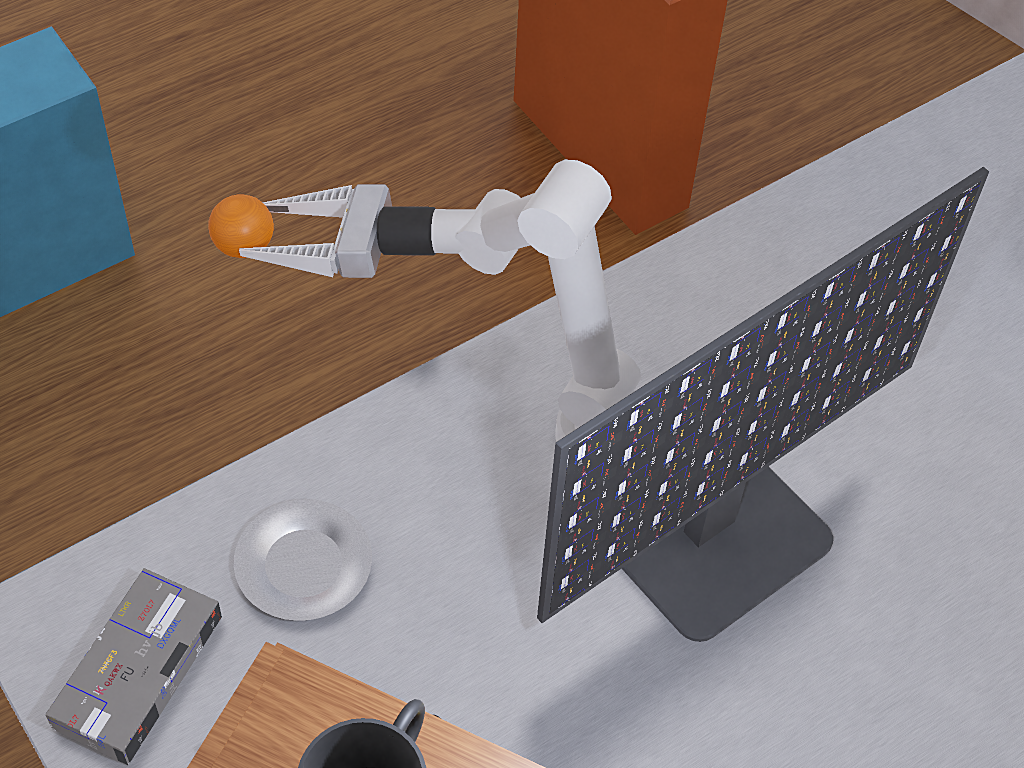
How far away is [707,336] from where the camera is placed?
6.804ft

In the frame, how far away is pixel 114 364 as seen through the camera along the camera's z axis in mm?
2981

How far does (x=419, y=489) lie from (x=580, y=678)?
0.957ft

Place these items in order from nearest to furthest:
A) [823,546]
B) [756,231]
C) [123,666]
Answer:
[123,666], [823,546], [756,231]

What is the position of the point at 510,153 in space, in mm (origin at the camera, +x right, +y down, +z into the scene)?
(-3, -447, 3297)

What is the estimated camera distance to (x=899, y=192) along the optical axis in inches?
87.34

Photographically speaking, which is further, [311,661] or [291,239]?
[291,239]

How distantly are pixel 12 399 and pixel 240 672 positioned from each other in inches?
51.18

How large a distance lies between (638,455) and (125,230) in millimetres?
1731

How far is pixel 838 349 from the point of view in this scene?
1.710 meters

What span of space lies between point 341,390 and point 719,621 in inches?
49.77

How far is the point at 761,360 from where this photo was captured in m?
1.595

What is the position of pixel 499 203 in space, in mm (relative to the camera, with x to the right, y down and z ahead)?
(-14, -207, 1954)

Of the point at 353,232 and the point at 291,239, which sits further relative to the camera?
the point at 291,239

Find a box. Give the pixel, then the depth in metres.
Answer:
(134,666), 1.757 metres

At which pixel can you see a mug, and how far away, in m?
[370,743], 1.189 m

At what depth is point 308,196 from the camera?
2.043 metres

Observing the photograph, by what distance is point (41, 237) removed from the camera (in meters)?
2.940

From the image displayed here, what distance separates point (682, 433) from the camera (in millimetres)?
1594
